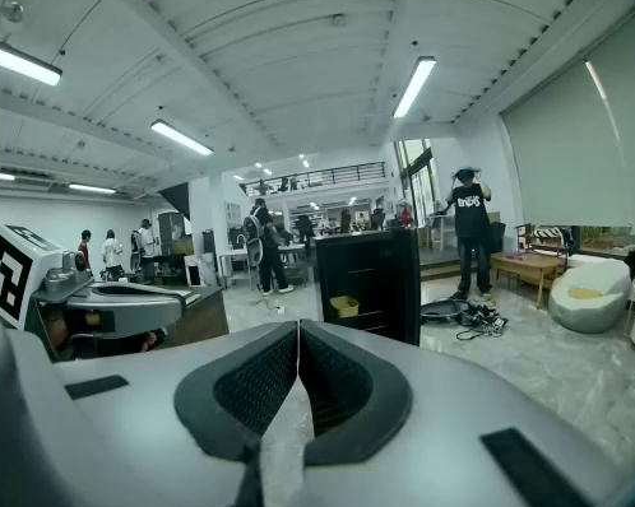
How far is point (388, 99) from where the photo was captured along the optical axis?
228.1 centimetres

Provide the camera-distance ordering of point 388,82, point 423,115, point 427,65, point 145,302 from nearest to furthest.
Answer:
point 145,302, point 427,65, point 388,82, point 423,115

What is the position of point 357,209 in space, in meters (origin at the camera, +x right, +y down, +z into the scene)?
(1.165, -1.243, 5.406)

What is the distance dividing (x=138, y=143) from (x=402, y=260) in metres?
3.928

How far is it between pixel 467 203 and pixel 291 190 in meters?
4.106

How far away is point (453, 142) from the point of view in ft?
10.657

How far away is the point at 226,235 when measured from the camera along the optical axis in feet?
12.900

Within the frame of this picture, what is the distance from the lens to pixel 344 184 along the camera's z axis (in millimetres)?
5135

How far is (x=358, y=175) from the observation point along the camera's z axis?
16.838 feet

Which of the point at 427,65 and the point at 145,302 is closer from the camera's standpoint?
the point at 145,302

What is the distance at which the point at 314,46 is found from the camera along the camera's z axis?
124.1 centimetres

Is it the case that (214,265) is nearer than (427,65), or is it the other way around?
(427,65)

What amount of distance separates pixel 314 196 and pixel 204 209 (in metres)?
2.873

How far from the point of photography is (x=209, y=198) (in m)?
3.960

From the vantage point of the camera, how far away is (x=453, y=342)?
1.480 m

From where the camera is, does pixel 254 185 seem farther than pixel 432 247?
Yes

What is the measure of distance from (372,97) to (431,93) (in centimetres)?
95.2

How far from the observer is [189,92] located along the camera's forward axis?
1.451 metres

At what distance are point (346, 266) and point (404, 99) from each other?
233.2cm

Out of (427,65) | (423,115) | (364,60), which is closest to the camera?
(427,65)

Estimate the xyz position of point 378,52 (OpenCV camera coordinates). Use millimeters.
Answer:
(715, -2095, 1380)

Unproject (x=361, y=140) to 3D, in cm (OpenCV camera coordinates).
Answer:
(90.4, -218.1, 336.6)

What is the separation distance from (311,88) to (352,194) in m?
3.516
